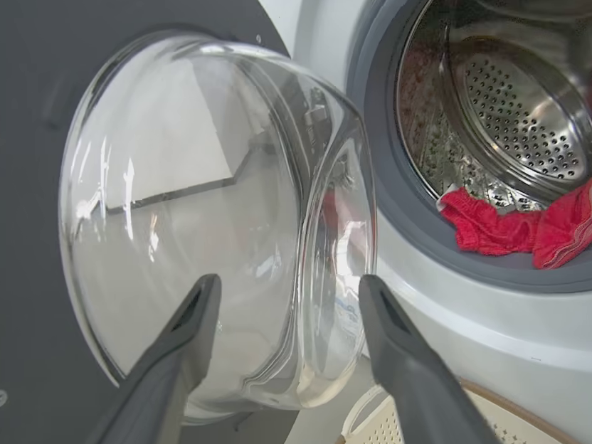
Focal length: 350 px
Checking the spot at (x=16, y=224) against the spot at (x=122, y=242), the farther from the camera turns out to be the spot at (x=122, y=242).
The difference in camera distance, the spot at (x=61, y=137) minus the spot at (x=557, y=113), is -0.42 meters.
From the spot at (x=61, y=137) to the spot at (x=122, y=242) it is 0.06 meters.
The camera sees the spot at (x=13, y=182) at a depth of 0.14 meters.
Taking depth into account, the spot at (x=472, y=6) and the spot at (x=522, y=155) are 0.26 meters apart.
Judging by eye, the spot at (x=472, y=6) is 0.53 meters from the camera.
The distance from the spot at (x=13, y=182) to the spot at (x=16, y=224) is 0.02 meters.
